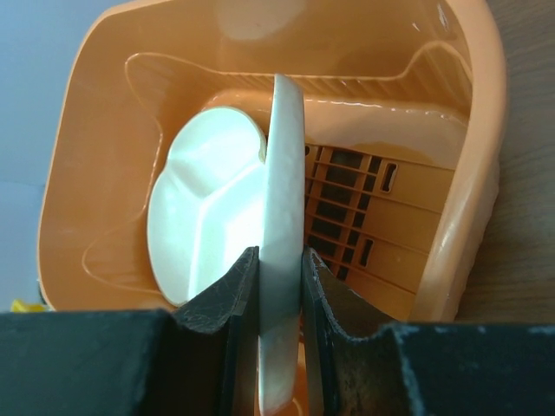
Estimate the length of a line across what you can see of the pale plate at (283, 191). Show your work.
Physical size ≈ 1.6 cm
Edge pixels: (261, 244), (303, 246)
Size in pixels = √((303 - 261)² + (246 - 244)²) = 42 px
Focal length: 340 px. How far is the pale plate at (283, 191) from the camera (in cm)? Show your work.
Depth = focal length · physical size / size in pixels = 340 · 1.6 / 42 = 13.0 cm
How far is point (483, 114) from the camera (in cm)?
10.4
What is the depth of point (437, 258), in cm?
10.9
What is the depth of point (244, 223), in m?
0.330
